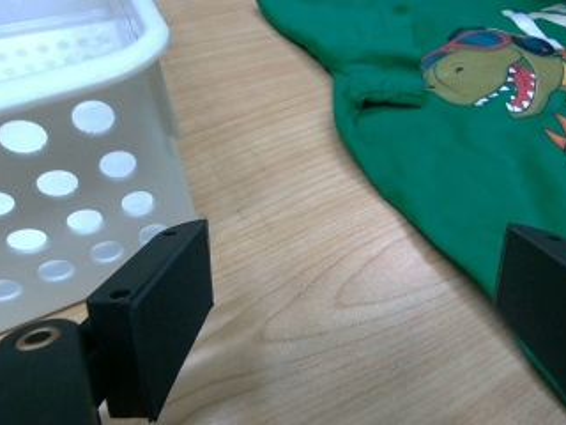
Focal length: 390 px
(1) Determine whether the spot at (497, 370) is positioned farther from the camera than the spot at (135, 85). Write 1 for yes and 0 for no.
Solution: 1
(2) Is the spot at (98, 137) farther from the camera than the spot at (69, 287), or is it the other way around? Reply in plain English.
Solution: Looks like the spot at (69, 287).
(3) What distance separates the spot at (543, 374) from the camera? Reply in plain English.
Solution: The spot at (543, 374) sits about 11 cm away.
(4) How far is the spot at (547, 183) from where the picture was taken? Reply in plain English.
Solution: 16 cm or so.
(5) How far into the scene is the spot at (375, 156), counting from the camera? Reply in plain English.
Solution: Close to 18 cm.
